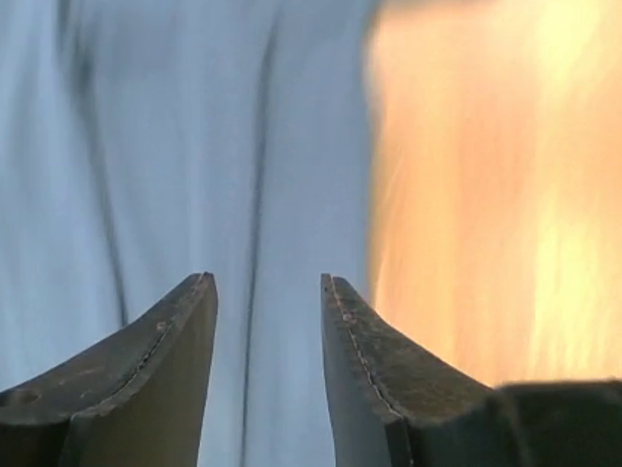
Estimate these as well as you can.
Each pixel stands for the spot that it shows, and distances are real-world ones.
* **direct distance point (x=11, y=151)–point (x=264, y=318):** 6 inches
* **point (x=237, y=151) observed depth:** 11 inches
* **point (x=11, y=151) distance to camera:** 11 inches
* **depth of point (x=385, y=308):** 11 inches
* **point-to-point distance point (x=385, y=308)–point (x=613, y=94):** 5 inches
